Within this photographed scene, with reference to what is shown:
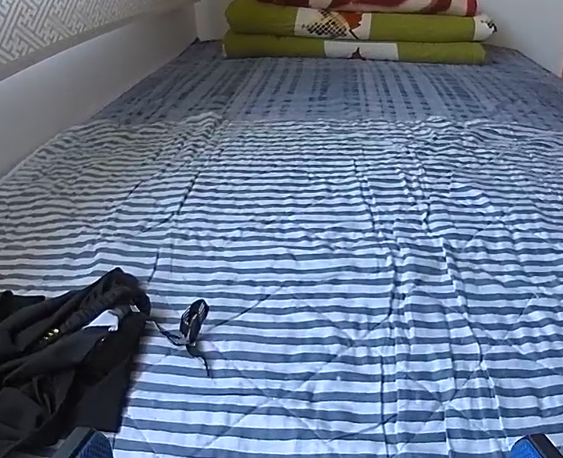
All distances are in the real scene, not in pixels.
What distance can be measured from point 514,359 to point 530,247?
22.4 cm

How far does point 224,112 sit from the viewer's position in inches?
45.78

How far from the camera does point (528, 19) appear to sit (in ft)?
6.054

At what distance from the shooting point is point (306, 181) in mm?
791

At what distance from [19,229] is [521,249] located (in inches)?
31.07

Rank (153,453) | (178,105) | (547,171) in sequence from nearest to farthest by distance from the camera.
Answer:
(153,453) < (547,171) < (178,105)

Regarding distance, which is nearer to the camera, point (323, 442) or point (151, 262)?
point (323, 442)

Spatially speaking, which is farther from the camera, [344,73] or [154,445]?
[344,73]

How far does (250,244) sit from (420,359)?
28.4 cm

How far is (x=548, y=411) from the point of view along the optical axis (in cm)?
36.5

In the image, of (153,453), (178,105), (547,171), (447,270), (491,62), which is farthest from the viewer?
(491,62)

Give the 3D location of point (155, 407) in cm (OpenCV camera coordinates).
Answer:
(-11.8, 16.1, 40.2)

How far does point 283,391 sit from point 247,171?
0.499 metres

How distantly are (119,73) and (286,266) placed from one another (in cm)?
111.1

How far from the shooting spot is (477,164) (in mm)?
834

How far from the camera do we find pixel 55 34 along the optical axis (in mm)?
948

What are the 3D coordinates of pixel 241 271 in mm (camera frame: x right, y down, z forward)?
(-49, 52, 578)

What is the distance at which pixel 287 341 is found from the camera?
468mm

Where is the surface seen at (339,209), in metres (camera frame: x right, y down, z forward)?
(0.086, -0.030, 0.702)

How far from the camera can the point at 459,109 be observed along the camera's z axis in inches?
44.78

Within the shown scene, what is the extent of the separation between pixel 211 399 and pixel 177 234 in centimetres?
30.8

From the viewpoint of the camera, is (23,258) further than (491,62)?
No

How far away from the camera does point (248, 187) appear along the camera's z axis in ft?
2.571
